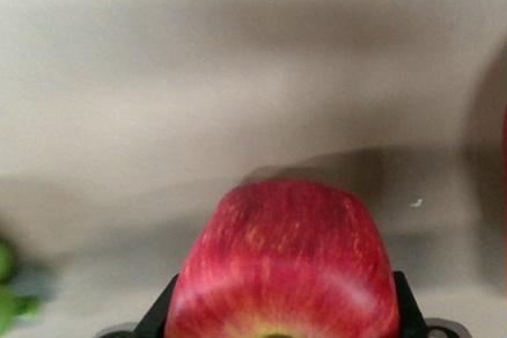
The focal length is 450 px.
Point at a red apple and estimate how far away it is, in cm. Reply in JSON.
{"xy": [283, 308], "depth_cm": 11.4}
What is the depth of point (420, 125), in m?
0.160
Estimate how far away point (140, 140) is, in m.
0.161
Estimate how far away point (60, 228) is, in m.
0.174
